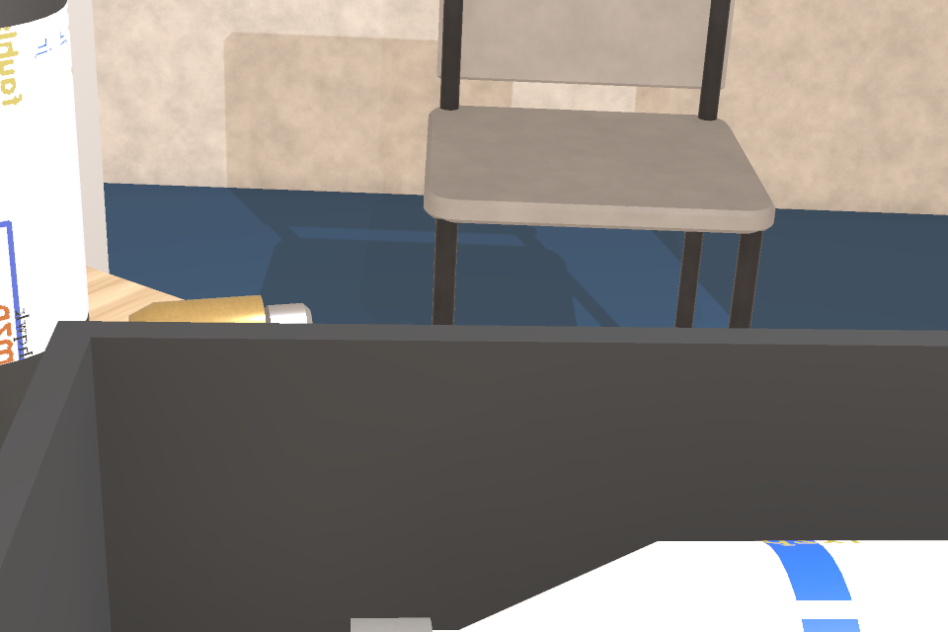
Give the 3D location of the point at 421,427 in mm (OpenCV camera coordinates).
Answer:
(-10, 20, 270)

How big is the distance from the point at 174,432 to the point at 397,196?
289.6 centimetres

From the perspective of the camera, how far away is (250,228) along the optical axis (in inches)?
115.59

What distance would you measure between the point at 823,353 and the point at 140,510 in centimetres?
13.0

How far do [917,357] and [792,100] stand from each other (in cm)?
290.9

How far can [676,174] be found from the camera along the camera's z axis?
1.920m

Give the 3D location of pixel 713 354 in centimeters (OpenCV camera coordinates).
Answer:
(4.4, 0.7, 26.8)

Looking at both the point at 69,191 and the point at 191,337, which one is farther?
the point at 69,191

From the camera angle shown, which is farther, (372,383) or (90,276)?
(90,276)

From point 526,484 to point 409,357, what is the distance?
3.5 cm

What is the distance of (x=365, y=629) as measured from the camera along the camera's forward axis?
0.234 meters

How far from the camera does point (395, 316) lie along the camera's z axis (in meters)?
2.582

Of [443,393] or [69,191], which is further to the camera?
[69,191]

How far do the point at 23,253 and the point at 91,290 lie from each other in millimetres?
145

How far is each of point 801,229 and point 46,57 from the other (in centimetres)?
286.6

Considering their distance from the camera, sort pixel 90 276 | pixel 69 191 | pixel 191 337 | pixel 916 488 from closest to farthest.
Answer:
pixel 191 337, pixel 916 488, pixel 69 191, pixel 90 276

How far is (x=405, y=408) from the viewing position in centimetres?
26.9

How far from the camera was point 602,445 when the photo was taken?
275 mm

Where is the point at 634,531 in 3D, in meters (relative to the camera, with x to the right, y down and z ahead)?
(0.031, 0.042, 0.283)

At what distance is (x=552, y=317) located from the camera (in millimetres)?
2608

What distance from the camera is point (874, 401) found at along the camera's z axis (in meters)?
0.275

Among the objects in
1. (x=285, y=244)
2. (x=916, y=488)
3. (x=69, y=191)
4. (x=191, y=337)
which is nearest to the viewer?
(x=191, y=337)

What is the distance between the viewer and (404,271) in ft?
9.093
